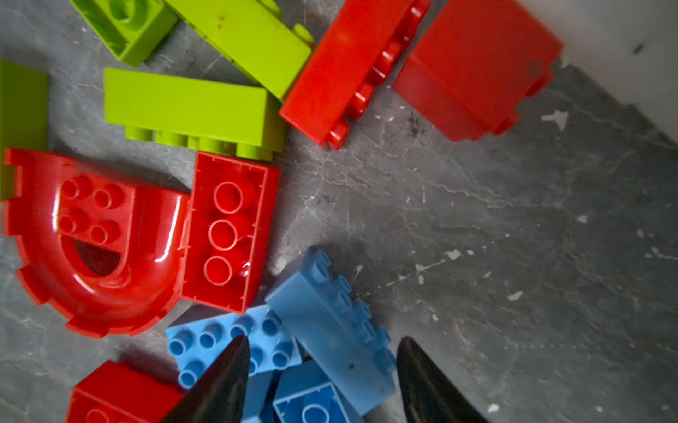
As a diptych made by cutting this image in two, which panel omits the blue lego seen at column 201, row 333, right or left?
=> Right
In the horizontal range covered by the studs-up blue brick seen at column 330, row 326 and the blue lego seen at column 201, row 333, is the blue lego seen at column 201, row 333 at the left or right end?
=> Left
